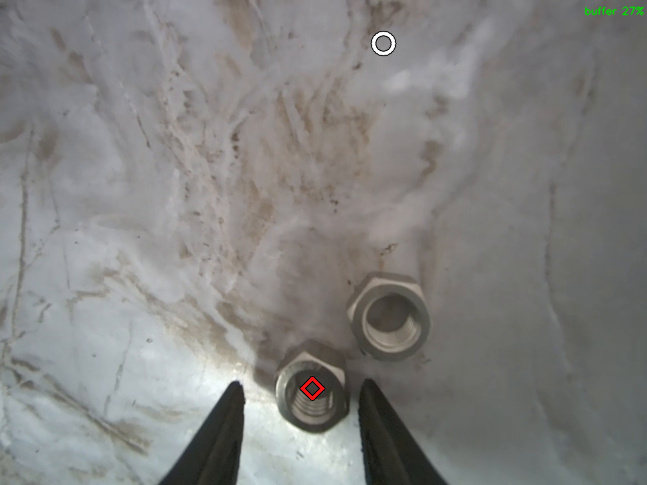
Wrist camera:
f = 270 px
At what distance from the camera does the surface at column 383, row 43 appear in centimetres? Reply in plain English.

9.0 cm or so.

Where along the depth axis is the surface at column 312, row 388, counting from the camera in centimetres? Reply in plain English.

The depth is 10.0 cm.

